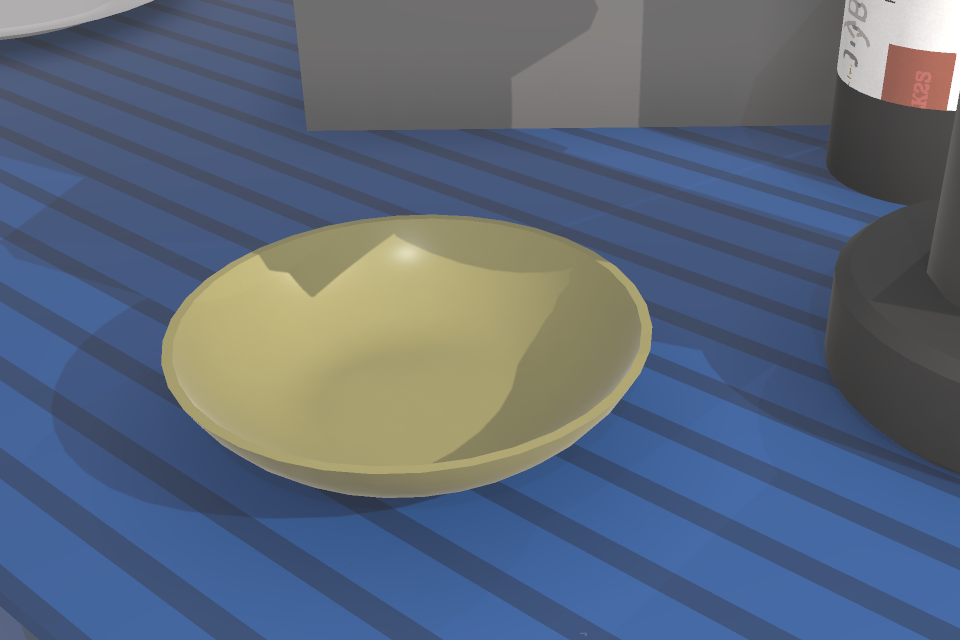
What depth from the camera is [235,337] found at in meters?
0.378

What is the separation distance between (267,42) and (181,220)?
0.700 feet

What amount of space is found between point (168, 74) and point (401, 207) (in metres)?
0.205

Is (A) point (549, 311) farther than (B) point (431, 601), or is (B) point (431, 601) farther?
(A) point (549, 311)

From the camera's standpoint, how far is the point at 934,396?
13.06 inches

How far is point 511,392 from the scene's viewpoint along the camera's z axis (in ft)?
1.225

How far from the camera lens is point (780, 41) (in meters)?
0.534

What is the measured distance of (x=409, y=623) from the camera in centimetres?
29.8

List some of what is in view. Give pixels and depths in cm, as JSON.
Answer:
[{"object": "bowl", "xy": [407, 352], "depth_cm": 39.4}]

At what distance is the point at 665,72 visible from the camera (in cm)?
54.3

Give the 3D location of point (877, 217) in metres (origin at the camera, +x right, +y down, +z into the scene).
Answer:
(0.152, -0.039, 0.474)

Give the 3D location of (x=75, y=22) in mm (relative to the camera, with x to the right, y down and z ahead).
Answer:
(-216, -159, 662)

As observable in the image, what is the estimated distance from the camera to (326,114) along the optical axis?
1.832 feet

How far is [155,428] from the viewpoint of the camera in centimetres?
36.9

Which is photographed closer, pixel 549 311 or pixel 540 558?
pixel 540 558

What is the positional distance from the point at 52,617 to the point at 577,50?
33.6 centimetres

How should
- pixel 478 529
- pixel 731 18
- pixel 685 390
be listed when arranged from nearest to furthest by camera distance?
1. pixel 478 529
2. pixel 685 390
3. pixel 731 18

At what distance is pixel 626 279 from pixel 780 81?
0.212 metres
